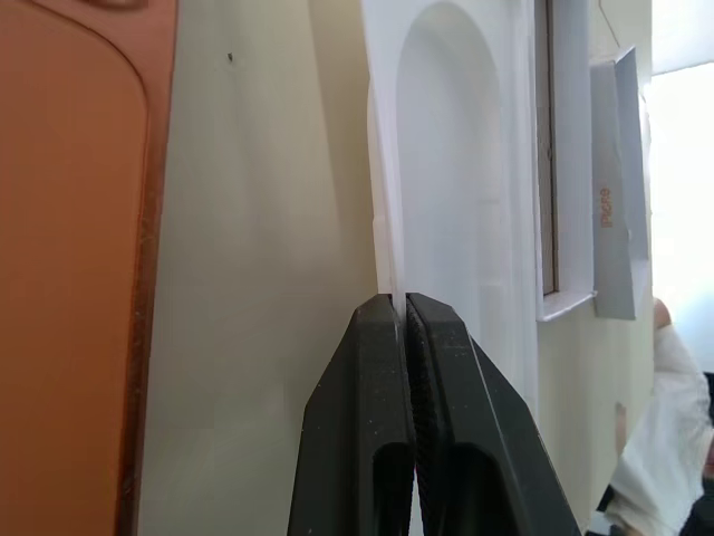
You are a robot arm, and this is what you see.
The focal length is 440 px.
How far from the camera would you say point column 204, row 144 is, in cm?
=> 7.9 cm.
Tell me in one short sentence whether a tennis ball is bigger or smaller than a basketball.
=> A tennis ball is smaller than a basketball.
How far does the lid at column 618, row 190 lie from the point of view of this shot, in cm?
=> 28.9 cm.
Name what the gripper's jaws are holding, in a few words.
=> The edge of a white tray
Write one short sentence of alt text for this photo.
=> A black gripper pinches the rim of a white plastic tray on a pale table, with an orange object to the left and open white boxes to the right.
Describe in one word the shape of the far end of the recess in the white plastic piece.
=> Rounded
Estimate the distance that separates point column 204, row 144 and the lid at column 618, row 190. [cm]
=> 29.2 cm.
